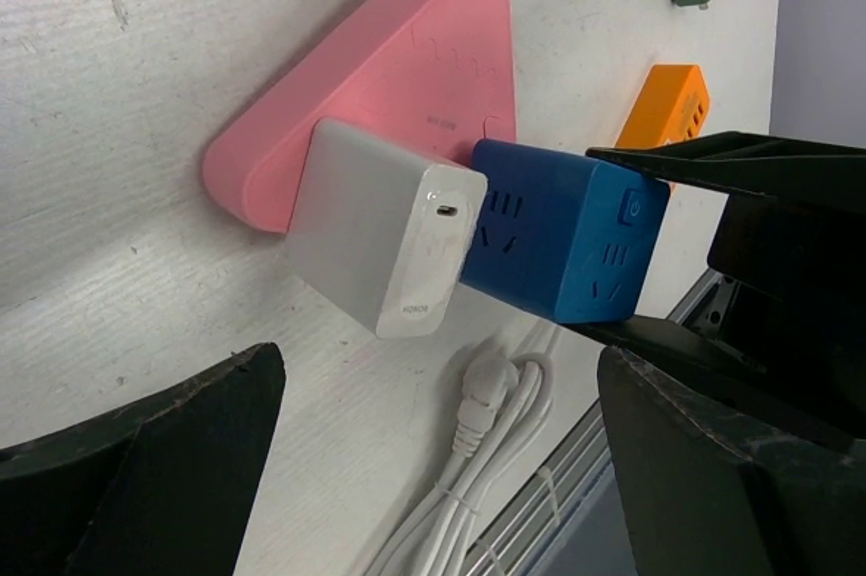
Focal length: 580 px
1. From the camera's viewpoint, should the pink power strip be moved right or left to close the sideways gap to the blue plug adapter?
right
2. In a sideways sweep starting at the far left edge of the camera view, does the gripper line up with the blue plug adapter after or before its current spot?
after
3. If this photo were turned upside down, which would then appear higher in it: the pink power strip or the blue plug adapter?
the blue plug adapter
